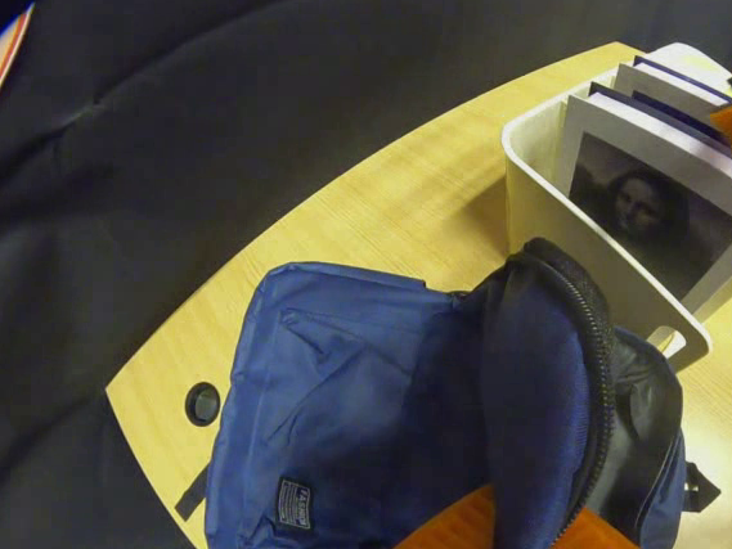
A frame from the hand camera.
Operator: Estimate, in the real 3D scene, the distance from pixel column 544, row 268 to pixel column 318, row 430.
a. 0.115 m
b. 0.234 m
Robot: b
Operator: Estimate, in the real 3D scene, the distance from pixel column 409, row 377 to pixel column 399, row 404.
a. 0.024 m
b. 0.011 m
c. 0.052 m
Robot: a
Operator: Estimate, in the real 3D scene, the distance from pixel column 192, row 489 to pixel column 155, row 378.
a. 0.084 m
b. 0.167 m
c. 0.042 m
Robot: b
Operator: distance from camera to pixel column 544, row 268?
a. 0.274 m
b. 0.408 m
c. 0.124 m
d. 0.185 m
Robot: c
Operator: Give the depth of pixel column 318, row 430 relative to the camera.
a. 0.547 m
b. 0.290 m
Robot: b
